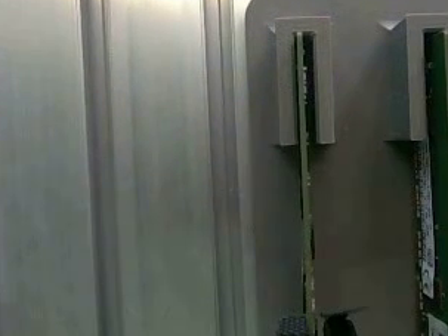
viewer distance to the spot at pixel (255, 56)	18.3 cm
viewer distance to the spot at pixel (89, 259)	19.6 cm
viewer distance to the spot at pixel (58, 31)	19.4 cm
viewer distance to the spot at pixel (299, 77)	15.8 cm
viewer distance to the spot at pixel (399, 187)	17.9 cm
viewer distance to the spot at pixel (9, 285)	19.9 cm
estimated depth of the spot at pixel (274, 99)	18.0 cm
